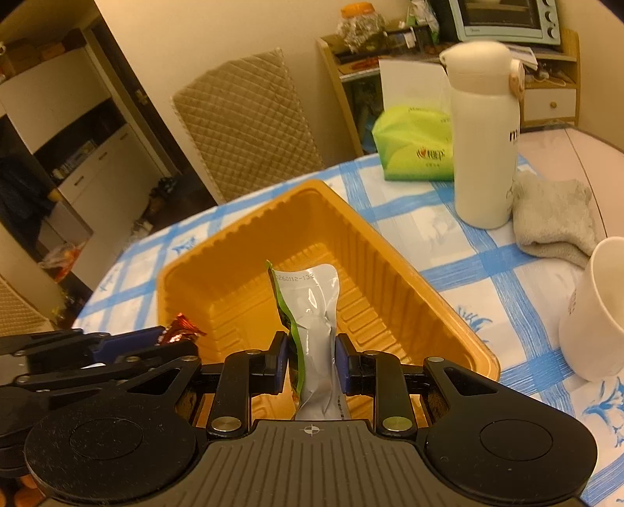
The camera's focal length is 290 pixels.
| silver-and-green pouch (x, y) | (312, 312) |
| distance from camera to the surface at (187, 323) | 19.1 centimeters. |
